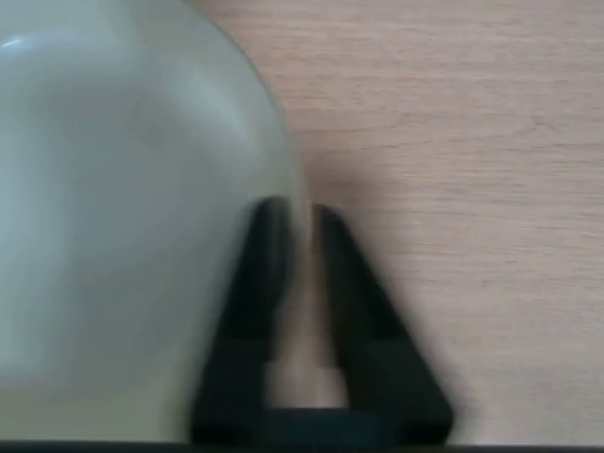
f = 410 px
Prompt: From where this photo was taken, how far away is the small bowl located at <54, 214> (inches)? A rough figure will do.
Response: 5

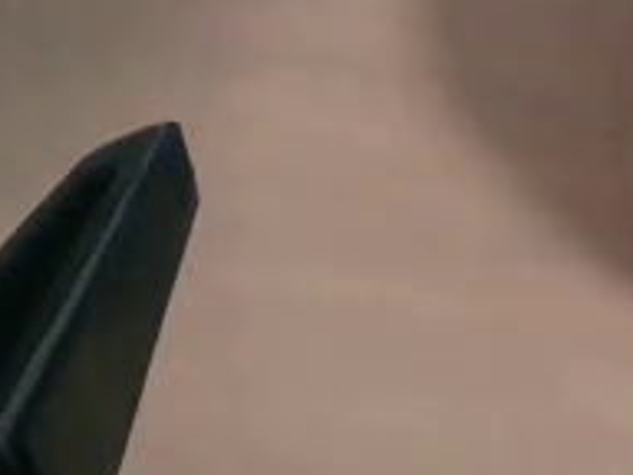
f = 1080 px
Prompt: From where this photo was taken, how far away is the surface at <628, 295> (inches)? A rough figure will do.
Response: 10

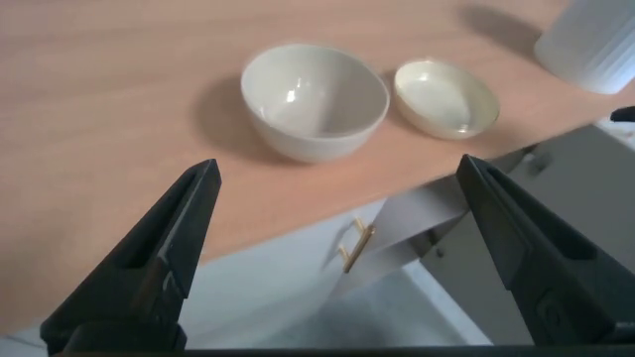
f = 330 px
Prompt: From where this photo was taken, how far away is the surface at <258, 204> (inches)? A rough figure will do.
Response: 11

